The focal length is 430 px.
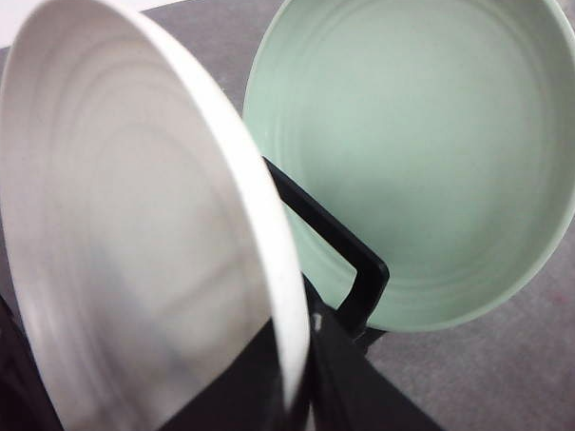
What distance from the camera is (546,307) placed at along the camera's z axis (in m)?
0.295

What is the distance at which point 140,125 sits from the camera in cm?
15.9

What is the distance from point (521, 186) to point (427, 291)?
0.074 m

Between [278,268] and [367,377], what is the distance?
0.028 metres

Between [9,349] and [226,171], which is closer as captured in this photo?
[226,171]

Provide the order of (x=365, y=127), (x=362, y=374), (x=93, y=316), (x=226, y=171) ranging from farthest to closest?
(x=365, y=127) → (x=93, y=316) → (x=226, y=171) → (x=362, y=374)

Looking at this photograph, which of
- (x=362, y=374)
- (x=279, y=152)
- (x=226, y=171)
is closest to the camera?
(x=362, y=374)

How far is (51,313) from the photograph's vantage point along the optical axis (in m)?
0.227

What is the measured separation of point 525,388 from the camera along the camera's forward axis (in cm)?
25.7

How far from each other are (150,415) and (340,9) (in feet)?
0.771

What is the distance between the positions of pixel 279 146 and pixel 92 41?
0.556ft

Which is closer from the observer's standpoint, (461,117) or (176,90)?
(176,90)

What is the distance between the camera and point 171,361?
169 millimetres

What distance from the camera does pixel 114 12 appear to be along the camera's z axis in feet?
0.414

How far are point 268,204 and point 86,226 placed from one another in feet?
0.484

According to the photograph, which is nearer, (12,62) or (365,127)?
(12,62)

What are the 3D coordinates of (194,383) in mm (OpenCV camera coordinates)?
(-34, 62, 160)

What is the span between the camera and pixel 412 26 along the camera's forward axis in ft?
0.764

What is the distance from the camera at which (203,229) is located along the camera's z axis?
0.490 feet

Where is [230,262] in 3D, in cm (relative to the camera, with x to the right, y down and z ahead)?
(-1.9, 1.6, 14.4)

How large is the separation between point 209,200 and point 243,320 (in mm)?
41

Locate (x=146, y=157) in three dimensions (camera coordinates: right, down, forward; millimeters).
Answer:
(-52, -22, 162)

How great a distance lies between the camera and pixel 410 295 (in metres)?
0.241
